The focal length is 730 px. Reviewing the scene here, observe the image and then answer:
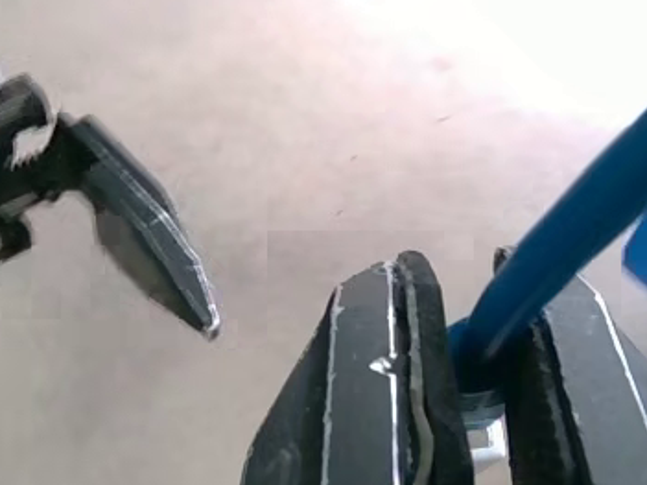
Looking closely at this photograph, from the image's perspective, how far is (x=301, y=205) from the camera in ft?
0.886

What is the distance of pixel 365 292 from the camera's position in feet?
0.263

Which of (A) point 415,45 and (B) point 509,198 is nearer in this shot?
(B) point 509,198

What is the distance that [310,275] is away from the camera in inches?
9.61

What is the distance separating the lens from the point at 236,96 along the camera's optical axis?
0.336 metres

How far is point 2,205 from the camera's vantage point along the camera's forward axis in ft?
0.623

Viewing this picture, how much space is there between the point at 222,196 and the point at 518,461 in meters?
0.223

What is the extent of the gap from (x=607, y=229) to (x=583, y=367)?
0.044ft

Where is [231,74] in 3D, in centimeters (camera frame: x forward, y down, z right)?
(35.3, -8.2, -4.4)

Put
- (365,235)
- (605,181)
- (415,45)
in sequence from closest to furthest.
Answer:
(605,181)
(365,235)
(415,45)

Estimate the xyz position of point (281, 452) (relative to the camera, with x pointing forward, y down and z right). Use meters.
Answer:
(0.065, 0.018, -0.004)

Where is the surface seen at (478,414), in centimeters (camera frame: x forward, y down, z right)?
(8.3, 1.9, 1.8)

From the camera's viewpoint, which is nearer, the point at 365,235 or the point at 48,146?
the point at 48,146

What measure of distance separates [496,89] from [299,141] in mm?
84

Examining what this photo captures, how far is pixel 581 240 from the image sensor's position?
0.213 feet

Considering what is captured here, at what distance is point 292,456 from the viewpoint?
6.4cm

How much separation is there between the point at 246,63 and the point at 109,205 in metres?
0.193

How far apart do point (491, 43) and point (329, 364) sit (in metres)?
0.277

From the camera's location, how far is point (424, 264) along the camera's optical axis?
0.086 metres

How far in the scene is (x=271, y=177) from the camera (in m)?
0.287

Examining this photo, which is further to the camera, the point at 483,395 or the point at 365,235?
the point at 365,235

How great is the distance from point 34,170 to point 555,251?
0.523 ft

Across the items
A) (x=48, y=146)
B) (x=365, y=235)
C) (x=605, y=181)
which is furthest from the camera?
(x=365, y=235)
